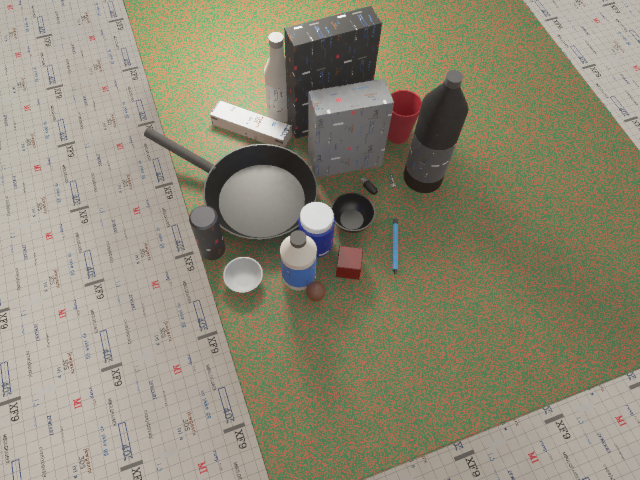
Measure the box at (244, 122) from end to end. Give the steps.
True span ≈ 19.0 cm
Opposite edges: (212, 111), (289, 138)
Apparent span = sqrt((289 - 212)^2 + (138 - 111)^2) = 82 px
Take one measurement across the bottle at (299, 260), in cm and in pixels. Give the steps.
True span ≈ 6.3 cm
Opposite edges: (281, 260), (315, 260)
Apparent span = 315 - 281 = 34 px
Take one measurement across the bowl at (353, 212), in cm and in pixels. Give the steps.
True span ≈ 8.4 cm
Opposite edges: (353, 193), (353, 232)
Apparent span = 232 - 193 = 39 px
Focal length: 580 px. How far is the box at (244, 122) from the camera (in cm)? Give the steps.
Distance = focal length * true span / apparent span = 580 * 19.0 / 82 = 134.4 cm
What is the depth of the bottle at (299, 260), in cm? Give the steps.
Distance = focal length * true span / apparent span = 580 * 6.3 / 34 = 107.5 cm
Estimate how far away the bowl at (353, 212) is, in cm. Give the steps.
Distance = focal length * true span / apparent span = 580 * 8.4 / 39 = 124.9 cm
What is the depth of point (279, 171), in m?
1.290
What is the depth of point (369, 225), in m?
1.192
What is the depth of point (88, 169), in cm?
241.4
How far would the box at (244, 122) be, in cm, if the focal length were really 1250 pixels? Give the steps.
Distance = focal length * true span / apparent span = 1250 * 19.0 / 82 = 289.6 cm
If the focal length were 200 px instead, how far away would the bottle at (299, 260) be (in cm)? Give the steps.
Distance = focal length * true span / apparent span = 200 * 6.3 / 34 = 37.1 cm
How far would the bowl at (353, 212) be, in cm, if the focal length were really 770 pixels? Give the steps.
Distance = focal length * true span / apparent span = 770 * 8.4 / 39 = 165.8 cm
